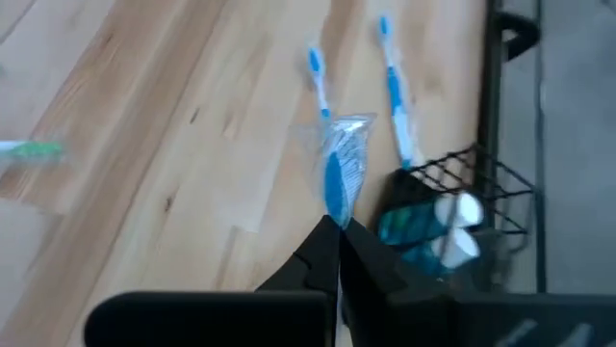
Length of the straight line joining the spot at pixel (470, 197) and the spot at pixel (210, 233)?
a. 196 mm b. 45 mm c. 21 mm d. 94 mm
a

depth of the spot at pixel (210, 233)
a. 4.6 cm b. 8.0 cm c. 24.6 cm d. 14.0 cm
c

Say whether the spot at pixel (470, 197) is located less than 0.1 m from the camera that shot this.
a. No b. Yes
a

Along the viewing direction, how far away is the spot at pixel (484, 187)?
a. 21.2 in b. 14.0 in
b

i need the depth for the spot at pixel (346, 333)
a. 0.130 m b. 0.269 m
b

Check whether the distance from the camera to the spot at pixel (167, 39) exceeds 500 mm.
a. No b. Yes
a

